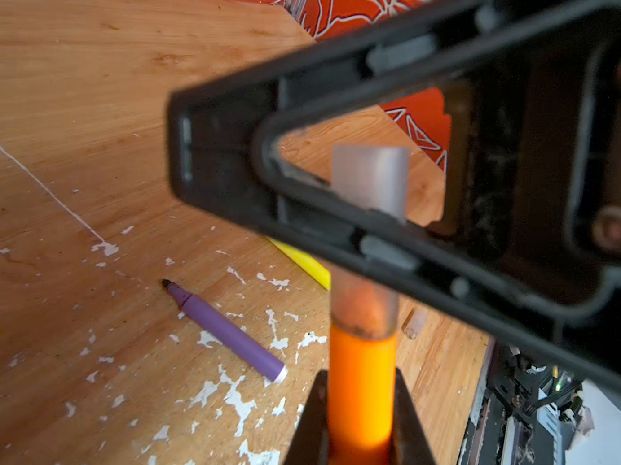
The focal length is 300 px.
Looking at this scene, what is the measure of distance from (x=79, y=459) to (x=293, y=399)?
134mm

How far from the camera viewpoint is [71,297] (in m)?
0.246

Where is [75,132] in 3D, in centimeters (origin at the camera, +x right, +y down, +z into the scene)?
(-21.8, -8.9, 31.5)

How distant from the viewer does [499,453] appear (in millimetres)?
316

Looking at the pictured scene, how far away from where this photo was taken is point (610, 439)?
1.260 ft

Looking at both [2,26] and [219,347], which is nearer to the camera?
[219,347]

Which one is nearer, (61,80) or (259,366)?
(259,366)

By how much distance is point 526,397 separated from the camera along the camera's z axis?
354 millimetres

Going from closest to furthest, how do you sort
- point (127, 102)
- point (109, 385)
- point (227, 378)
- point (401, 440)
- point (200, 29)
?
point (401, 440), point (109, 385), point (227, 378), point (127, 102), point (200, 29)

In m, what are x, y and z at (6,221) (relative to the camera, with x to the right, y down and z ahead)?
(-0.220, -0.009, 0.256)

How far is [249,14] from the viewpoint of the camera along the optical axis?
1.938ft

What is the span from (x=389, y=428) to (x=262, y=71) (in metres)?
0.075

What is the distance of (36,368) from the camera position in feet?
0.721

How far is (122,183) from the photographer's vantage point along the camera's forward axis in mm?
306

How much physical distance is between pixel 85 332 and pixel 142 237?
79 mm

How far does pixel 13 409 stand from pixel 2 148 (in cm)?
19.3

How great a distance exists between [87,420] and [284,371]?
0.421ft

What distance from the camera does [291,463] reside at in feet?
0.216

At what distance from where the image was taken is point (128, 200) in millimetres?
301

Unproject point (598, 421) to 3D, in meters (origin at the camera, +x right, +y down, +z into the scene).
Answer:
(0.411, 0.253, 0.393)

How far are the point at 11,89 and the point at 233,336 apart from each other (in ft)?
0.973

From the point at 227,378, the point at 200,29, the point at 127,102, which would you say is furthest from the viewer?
the point at 200,29

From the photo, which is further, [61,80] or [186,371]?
[61,80]
